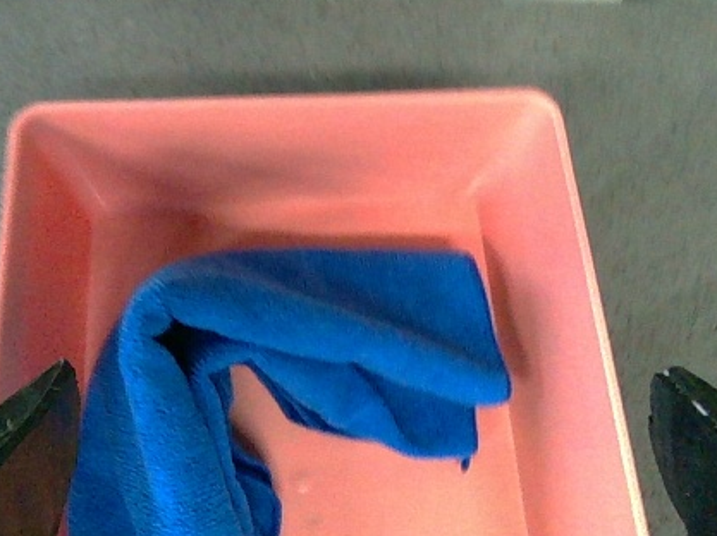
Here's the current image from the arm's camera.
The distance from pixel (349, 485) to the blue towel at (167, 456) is 115 millimeters.
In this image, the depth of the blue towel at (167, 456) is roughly 268 millimeters.
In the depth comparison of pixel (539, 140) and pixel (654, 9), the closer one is pixel (539, 140).
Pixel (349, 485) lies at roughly 352 millimeters from the camera.
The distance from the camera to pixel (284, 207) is 385 millimeters.
